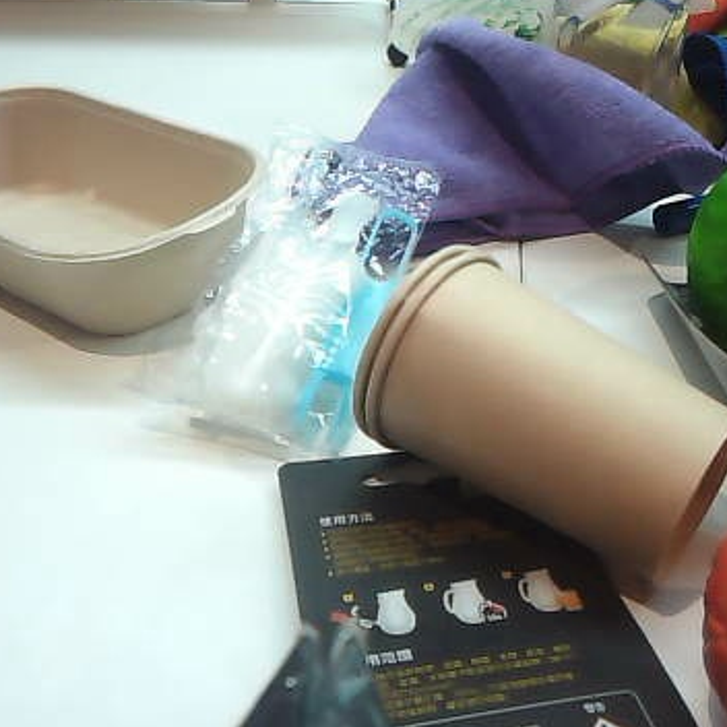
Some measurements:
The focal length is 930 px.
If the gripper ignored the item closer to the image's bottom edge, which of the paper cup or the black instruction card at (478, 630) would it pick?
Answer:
the paper cup
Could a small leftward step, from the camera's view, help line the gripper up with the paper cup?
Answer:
no
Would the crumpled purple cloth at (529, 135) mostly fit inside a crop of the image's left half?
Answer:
no
